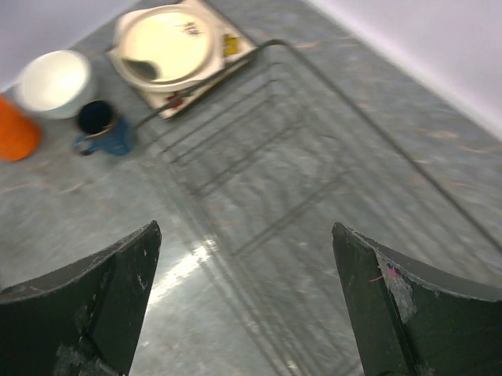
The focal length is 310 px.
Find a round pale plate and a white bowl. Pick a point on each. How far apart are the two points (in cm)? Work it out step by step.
Round pale plate: at (171, 39), depth ≈ 54.6 cm
White bowl: at (56, 84), depth ≈ 53.4 cm
Gap in the image plane ≈ 21.6 cm
Depth gap = 54.6 - 53.4 = 1.2 cm
Total distance = sqrt(gap in the image plane^2 + depth gap^2) = sqrt(21.6^2 + 1.2^2) = 21.6 cm
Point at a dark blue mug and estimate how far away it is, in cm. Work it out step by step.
Position in the image: (107, 132)
Edge pixels: (103, 150), (104, 101)
Apparent size = sqrt((104 - 103)^2 + (150 - 101)^2) = 49 px
Actual size ≈ 7.4 cm
Distance = focal length * actual size / apparent size = 310 * 7.4 / 49 = 46.8 cm
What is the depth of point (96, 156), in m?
0.510
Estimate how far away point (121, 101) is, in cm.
54.5
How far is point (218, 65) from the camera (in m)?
0.506
